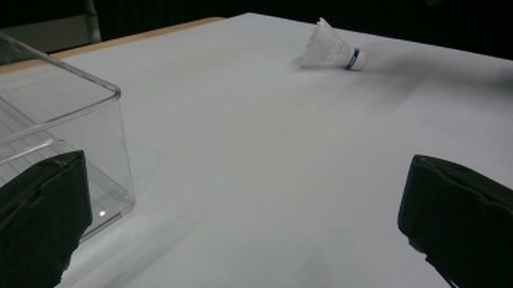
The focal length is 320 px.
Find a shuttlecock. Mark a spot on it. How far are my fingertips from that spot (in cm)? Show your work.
Where the fingertips would meet: at (242, 173), depth ≈ 11.4 cm
Shuttlecock: at (333, 51), depth ≈ 40.6 cm
Forward = object depth − fingertip depth = 40.6 − 11.4 = 29.2 cm
Right of the fingertips ≈ 14.3 cm
Down from the fingertips ≈ -13.8 cm
Total distance = √(forward² + right² + down²) = √(29.2² + 14.3² + (-13.8)²) = 35.3 cm
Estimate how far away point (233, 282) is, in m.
0.160
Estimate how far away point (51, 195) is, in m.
0.070
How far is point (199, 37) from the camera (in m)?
0.525
